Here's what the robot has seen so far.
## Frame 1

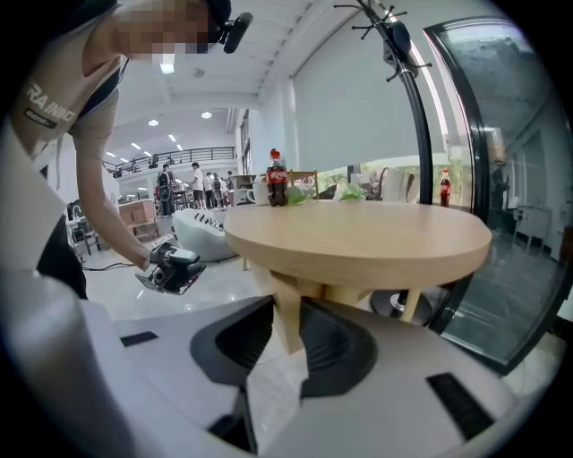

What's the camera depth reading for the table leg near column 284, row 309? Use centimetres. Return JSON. {"answer_cm": 9.7}
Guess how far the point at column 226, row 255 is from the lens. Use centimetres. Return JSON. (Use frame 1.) {"answer_cm": 110.0}
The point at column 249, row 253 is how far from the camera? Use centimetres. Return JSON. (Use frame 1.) {"answer_cm": 9.2}
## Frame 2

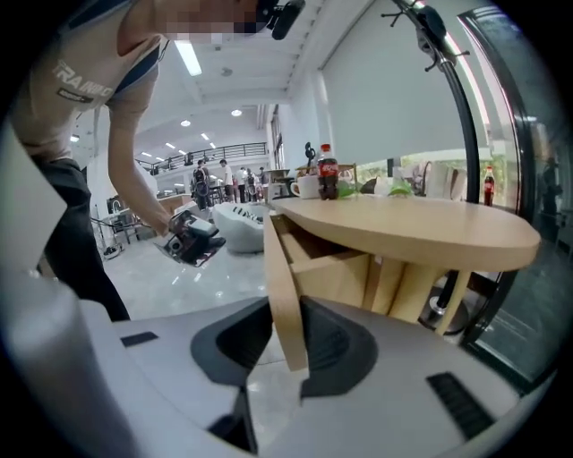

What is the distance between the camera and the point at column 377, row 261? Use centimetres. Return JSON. {"answer_cm": 11.5}
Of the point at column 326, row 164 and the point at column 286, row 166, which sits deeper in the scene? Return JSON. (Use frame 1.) {"answer": "point at column 286, row 166"}
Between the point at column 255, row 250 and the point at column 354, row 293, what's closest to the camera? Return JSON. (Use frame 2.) {"answer": "point at column 354, row 293"}
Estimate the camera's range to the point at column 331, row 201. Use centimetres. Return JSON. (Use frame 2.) {"answer_cm": 32.7}
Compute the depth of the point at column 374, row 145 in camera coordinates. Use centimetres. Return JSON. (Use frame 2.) {"answer_cm": 107.2}
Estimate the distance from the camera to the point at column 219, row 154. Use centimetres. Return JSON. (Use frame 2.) {"answer_cm": 630.3}
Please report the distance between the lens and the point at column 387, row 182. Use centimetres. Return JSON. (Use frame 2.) {"answer_cm": 90.9}
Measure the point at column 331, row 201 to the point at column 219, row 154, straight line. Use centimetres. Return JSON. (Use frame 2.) {"answer_cm": 822.1}
